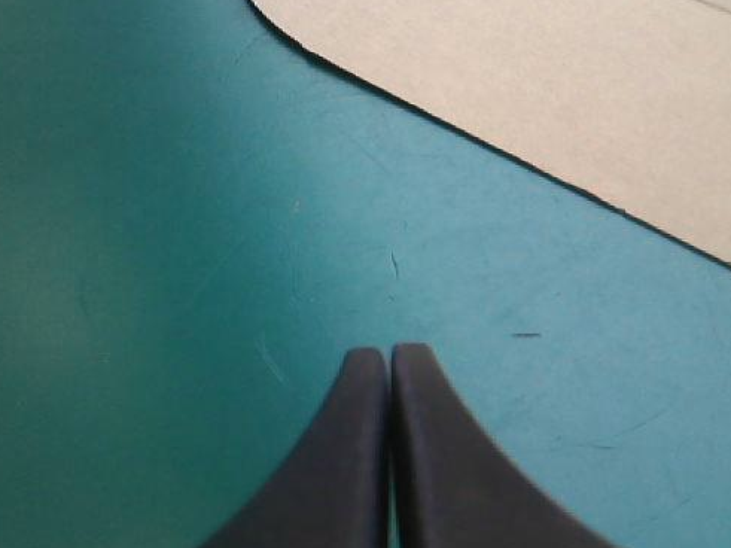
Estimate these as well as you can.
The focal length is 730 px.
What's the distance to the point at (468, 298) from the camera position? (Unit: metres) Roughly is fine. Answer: Depth: 0.26 metres.
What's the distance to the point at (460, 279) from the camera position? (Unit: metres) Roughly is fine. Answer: Depth: 0.26 metres.
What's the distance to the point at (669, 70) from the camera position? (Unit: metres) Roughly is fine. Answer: Depth: 0.28 metres.
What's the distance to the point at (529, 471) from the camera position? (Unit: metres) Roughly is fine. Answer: Depth: 0.23 metres.
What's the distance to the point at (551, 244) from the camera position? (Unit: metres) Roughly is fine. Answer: Depth: 0.26 metres.
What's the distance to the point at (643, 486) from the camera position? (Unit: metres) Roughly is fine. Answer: Depth: 0.23 metres.
